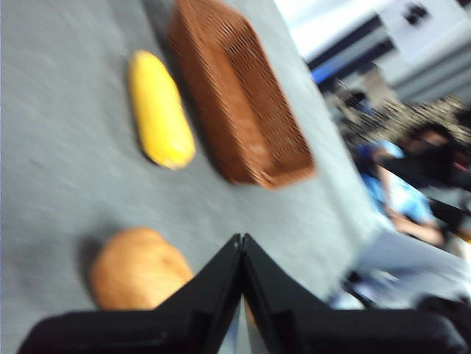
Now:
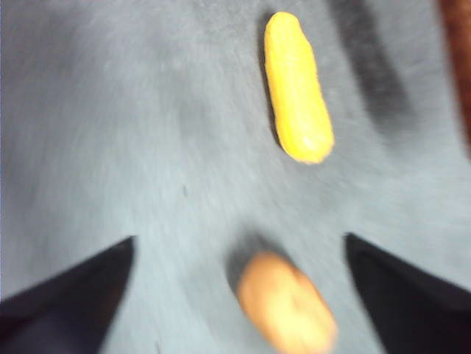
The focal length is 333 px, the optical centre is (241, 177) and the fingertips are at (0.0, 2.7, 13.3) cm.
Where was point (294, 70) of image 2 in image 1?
[159, 87]
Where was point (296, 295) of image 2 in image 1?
[165, 255]
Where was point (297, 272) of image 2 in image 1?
[166, 242]
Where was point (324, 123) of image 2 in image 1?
[185, 131]
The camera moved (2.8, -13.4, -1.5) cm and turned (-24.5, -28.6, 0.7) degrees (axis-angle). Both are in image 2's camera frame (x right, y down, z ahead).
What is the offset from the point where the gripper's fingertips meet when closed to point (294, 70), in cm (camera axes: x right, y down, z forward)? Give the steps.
Match in image 1: (159, 87)
Lens distortion: small
With the camera's turn undone = (159, 87) rotated by (24.5, 28.6, -0.7) degrees = (330, -102)
Shift in y = -102 - 70 = -172 px
Pixels from centre = -102 - 177 = -279 px
Depth = (focal length * move down - pixels from centre * move ahead) / shift = (333 * (-13.4) - (-279) * (-1.5)) / (-172) = (-4462.2 - 418.5) / (-172) = -4880.7 / (-172) = 28.4 cm
Right of the camera = (x - centre x) * depth / focal length = (294 - 241) * 28.4 / 333 = 4.5 cm
Down from the camera = (y - centre y) * depth / focal length = (70 - 177) * 28.4 / 333 = -9.1 cm
Offset = (right, down, depth) - fingertips = (4.5, -9.1, 28.4) - (0.0, 2.7, 13.3) = (4.5, -11.8, 15.1) cm
Between the fingers? no
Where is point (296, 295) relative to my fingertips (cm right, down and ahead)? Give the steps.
Match in image 1: (165, 255)
Lens distortion: small
With the camera's turn undone = (165, 255) rotated by (24.5, 28.6, -0.7) degrees = (338, 107)
Shift in y = 107 - 295 = -188 px
Pixels from centre = 107 - 177 = -70 px
Depth = (focal length * move down - pixels from centre * move ahead) / shift = (333 * (-13.4) - (-70) * (-1.5)) / (-188) = (-4462.2 - 105) / (-188) = -4567.2 / (-188) = 24.3 cm
Right of the camera = (x - centre x) * depth / focal length = (296 - 241) * 24.3 / 333 = 4.0 cm
Down from the camera = (y - centre y) * depth / focal length = (295 - 177) * 24.3 / 333 = 8.6 cm
Offset = (right, down, depth) - fingertips = (4.0, 8.6, 24.3) - (0.0, 2.7, 13.3) = (4.0, 5.9, 11.0) cm
Between the fingers? no
